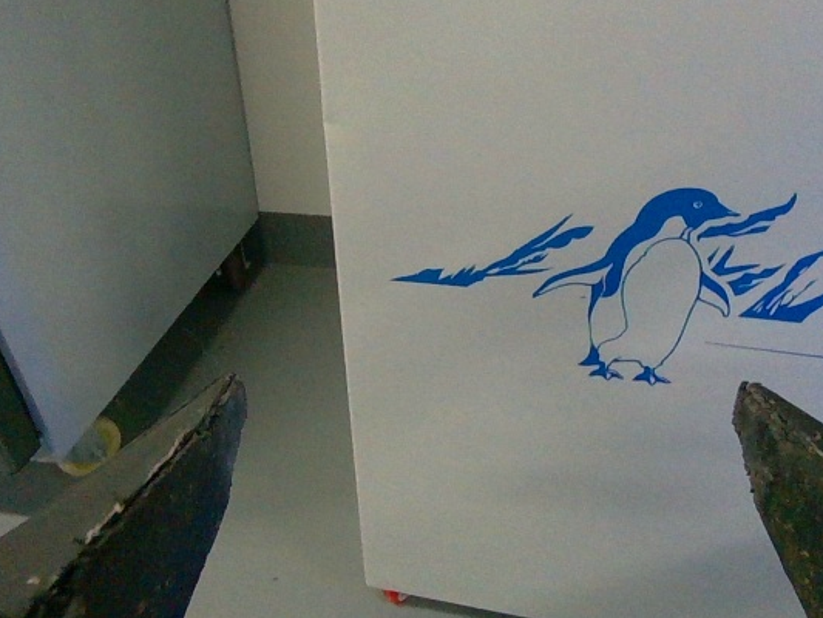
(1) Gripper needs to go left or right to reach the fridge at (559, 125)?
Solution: right
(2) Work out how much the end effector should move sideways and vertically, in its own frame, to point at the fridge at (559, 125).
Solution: 5.6cm right / 2.4cm down
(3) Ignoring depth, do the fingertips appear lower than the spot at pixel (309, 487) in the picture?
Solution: no
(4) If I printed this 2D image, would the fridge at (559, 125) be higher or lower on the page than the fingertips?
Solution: higher
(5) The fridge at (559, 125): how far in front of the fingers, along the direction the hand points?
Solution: 23.3cm
